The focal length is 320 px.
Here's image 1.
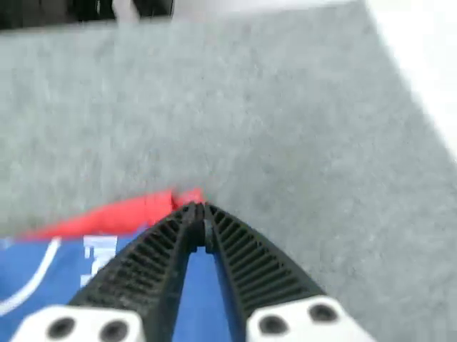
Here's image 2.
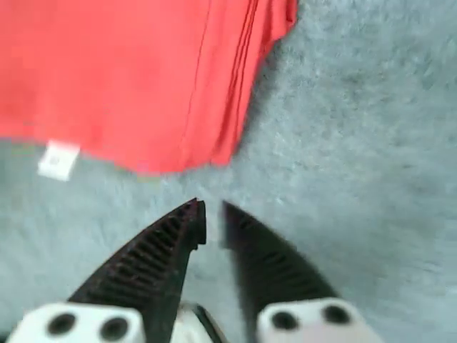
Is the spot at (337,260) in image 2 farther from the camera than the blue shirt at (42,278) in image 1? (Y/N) Y
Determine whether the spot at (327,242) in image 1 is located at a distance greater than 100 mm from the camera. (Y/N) Y
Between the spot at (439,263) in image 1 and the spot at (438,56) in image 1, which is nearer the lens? The spot at (439,263) in image 1
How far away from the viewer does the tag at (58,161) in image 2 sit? Around 203 mm
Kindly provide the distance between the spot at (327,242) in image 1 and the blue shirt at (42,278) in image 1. Around 187 mm
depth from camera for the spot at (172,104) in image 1 Around 268 mm
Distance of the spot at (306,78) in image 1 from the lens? Around 297 mm
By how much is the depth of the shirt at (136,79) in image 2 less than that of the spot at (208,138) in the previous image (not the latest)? 77 mm
